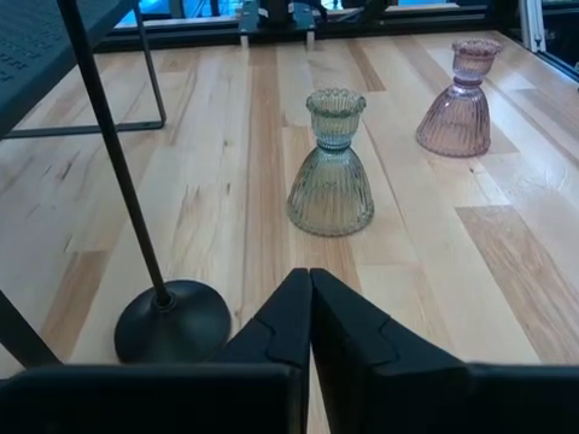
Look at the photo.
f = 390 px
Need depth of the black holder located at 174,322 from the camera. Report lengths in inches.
about 9 in
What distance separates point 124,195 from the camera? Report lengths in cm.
about 17 cm
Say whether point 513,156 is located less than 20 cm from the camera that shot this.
no
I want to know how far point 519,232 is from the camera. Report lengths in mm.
about 303 mm
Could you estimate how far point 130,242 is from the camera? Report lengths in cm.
about 30 cm
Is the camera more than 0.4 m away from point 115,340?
no
